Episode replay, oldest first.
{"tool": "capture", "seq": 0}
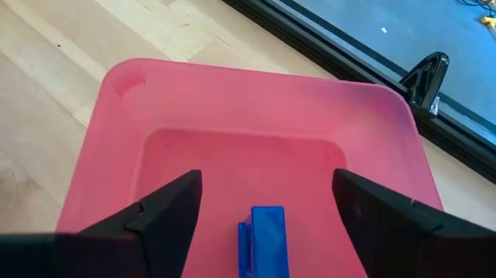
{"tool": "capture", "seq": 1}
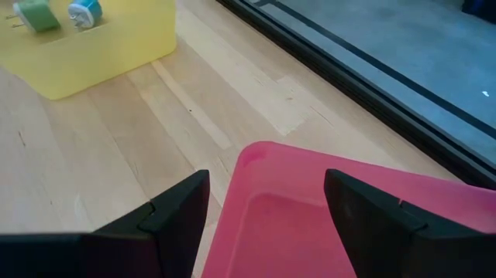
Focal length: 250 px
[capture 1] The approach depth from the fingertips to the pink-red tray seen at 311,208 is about 0.088 m.
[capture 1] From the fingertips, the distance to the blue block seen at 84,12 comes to 0.385 m.
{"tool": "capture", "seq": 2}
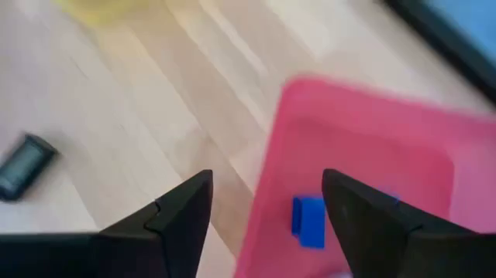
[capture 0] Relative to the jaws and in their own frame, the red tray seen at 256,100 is 0.004 m to the left, 0.018 m up and 0.076 m forward.
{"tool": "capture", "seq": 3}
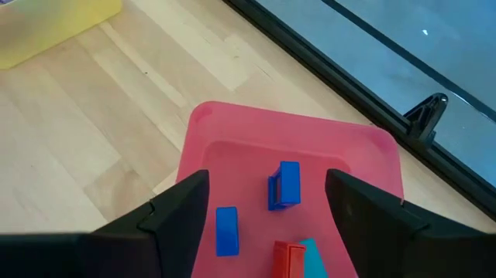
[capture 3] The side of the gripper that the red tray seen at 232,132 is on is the left.
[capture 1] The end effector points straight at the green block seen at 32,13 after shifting 0.299 m to the left and 0.093 m up.
